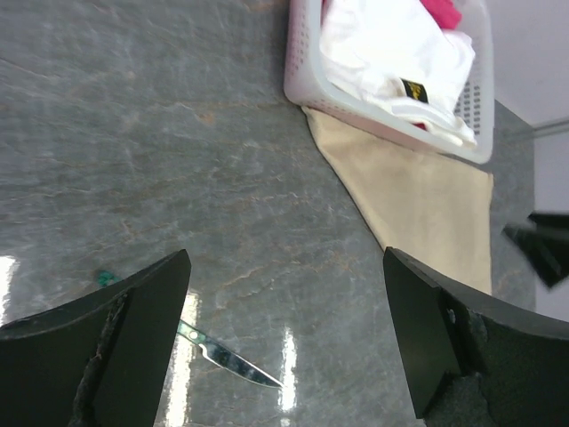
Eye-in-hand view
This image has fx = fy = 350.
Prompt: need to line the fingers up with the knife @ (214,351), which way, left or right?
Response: Left.

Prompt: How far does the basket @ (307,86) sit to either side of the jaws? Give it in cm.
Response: Right 2.1 cm.

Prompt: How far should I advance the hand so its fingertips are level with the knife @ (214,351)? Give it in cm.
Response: 3.8 cm.

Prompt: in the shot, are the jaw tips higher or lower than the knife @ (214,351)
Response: Higher.

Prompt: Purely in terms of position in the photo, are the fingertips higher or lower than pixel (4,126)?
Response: Lower.

